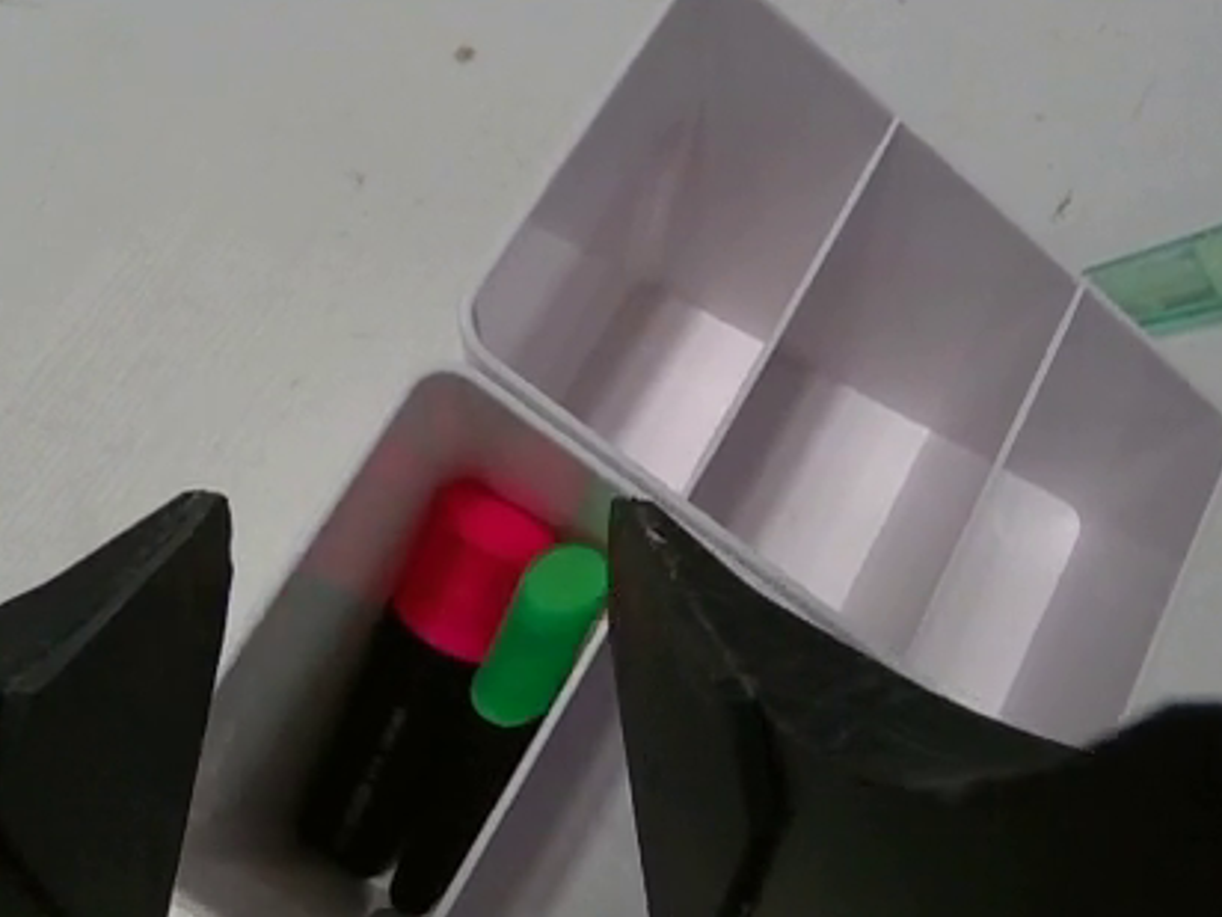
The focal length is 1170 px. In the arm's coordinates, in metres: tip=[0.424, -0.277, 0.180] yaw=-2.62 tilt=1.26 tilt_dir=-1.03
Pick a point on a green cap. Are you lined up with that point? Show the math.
Green cap: at (559, 597)
Going straight down, the gripper lands at: (453, 657)
Gap right in the picture ~ 0.021 m
Gap up in the picture ~ 0.006 m
Picture right, in the arm's axes = (cos(yaw), sin(yaw)) = (cos(-2.62), sin(-2.62)) = (-0.867, -0.498)
Picture up, in the arm's axes = (-sin(yaw), cos(yaw)) = (0.498, -0.867)
Move = gap right * picture right + gap up * picture up = 0.021 * (-0.867, -0.498) + 0.006 * (0.498, -0.867) = (-0.015, -0.016) m
New position = tip + move = (0.424, -0.277) + (-0.015, -0.016) = (0.409, -0.293) m
Distance to move = sqrt((-0.015)**2 + (-0.016)**2) = 0.022 m
Lined up (within 0.02 m)? 0.022 >= 0.02, so no
